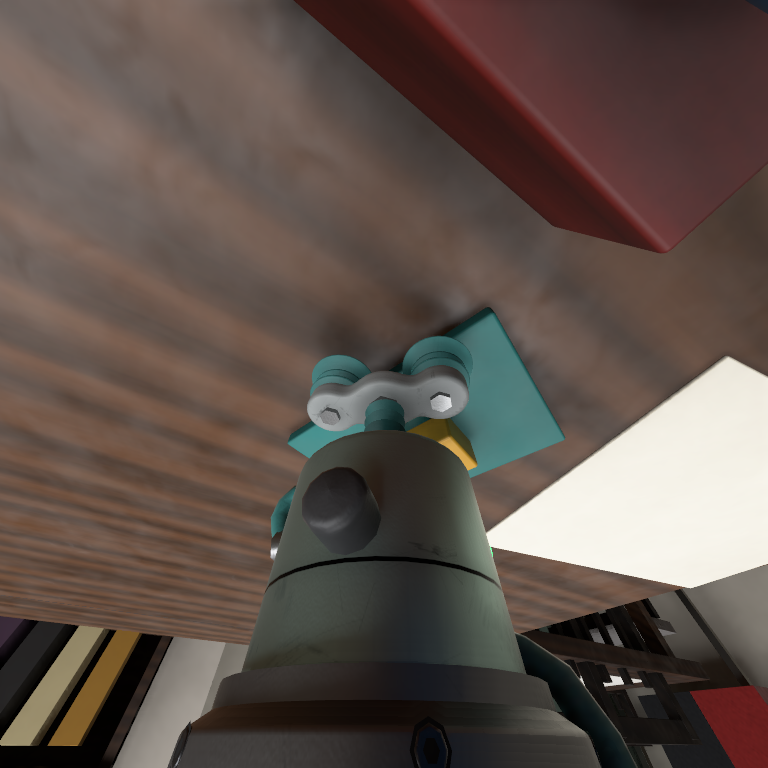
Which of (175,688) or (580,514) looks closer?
(580,514)

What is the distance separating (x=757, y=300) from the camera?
13.8 centimetres

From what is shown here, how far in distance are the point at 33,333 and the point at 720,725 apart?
2968 mm

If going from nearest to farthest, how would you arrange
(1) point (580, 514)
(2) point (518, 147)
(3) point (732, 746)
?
(2) point (518, 147), (1) point (580, 514), (3) point (732, 746)

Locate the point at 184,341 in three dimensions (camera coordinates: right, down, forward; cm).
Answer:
(-11.4, -2.4, 15.4)

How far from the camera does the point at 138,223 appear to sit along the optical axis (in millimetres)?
119

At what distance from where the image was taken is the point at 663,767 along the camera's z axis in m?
1.755

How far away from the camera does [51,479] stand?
235mm

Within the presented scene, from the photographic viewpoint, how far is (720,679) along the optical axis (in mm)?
1708

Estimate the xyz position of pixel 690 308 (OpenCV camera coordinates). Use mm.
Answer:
(161, -40, 141)

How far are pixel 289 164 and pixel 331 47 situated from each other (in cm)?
3.6

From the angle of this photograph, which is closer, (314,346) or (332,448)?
(332,448)

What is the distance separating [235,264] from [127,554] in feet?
1.335

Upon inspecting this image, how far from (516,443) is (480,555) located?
0.512 feet

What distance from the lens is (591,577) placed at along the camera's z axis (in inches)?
14.33

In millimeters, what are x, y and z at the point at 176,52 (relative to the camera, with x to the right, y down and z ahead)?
(-69, -110, 90)

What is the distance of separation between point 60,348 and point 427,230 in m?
0.216

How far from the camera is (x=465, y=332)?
0.456ft

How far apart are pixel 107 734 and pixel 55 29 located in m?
2.415

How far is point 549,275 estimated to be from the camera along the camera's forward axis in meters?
0.132

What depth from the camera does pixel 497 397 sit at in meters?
0.165

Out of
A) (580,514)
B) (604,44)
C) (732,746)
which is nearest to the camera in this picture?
(604,44)

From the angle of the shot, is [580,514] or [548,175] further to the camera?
[580,514]
